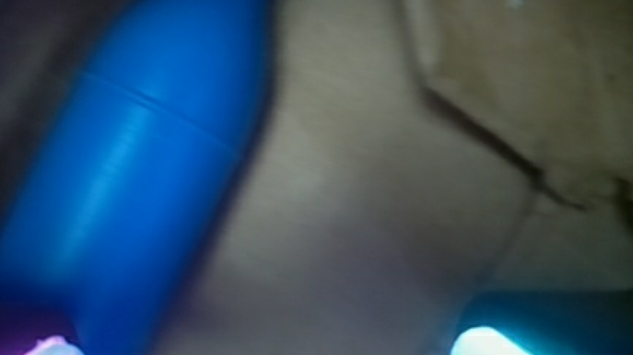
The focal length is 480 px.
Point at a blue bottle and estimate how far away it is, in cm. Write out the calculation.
Position in the image: (143, 146)
Opposite edges: (81, 71), (243, 157)
Apparent size = sqrt((243 - 81)^2 + (157 - 71)^2) = 183 px
True size ≈ 3.3 cm
Depth = focal length * true size / apparent size = 480 * 3.3 / 183 = 8.7 cm
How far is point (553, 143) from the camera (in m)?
0.096
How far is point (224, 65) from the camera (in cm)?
8.6
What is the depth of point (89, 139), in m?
0.083
